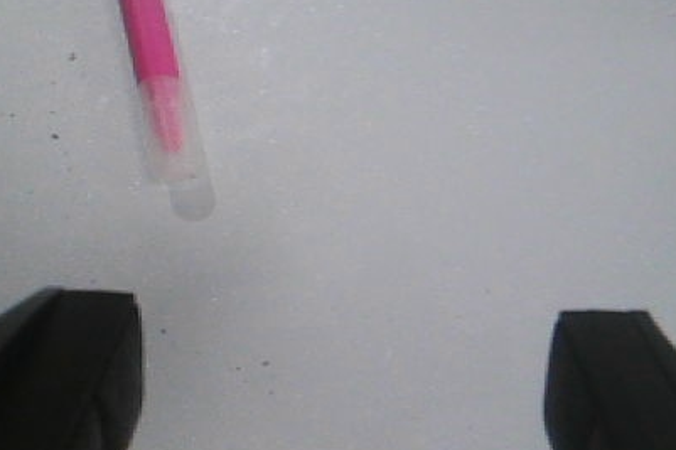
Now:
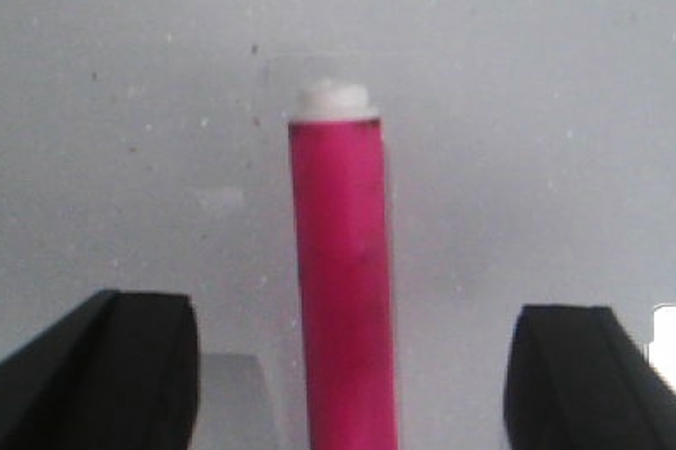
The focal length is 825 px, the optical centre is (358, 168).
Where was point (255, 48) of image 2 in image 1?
out of view
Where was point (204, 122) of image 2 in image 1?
out of view
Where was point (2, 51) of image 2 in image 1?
out of view
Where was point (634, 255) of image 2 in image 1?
out of view
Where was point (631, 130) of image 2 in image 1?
out of view
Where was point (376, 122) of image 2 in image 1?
out of view
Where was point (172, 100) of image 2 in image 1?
out of view
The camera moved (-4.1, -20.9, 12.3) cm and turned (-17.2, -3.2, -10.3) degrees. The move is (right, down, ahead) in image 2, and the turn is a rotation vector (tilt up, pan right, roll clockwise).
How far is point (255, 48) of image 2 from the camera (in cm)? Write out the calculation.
Match in image 1: out of view, so can't triangulate
Depth: about 14.6 cm
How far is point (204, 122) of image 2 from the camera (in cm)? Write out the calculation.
Match in image 1: out of view, so can't triangulate
Depth: about 14.7 cm
